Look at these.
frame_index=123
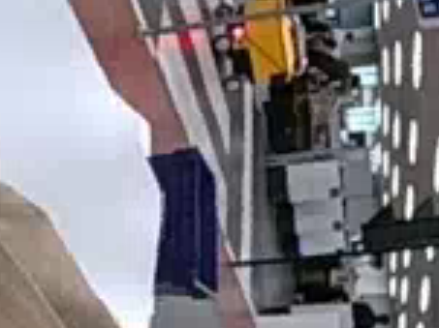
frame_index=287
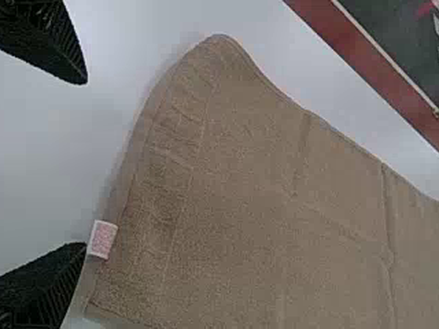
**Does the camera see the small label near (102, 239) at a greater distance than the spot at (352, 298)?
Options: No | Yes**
No

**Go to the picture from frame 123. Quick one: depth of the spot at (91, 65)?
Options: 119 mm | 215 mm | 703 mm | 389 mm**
703 mm

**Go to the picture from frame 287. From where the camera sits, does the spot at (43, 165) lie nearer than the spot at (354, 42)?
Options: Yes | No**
Yes

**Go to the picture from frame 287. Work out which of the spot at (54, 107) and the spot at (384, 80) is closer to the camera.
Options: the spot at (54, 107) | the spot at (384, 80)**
the spot at (54, 107)

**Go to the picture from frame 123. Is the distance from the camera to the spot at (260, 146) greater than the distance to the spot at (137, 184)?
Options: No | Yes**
Yes

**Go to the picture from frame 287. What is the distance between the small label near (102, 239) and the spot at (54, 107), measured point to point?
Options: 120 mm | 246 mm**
120 mm

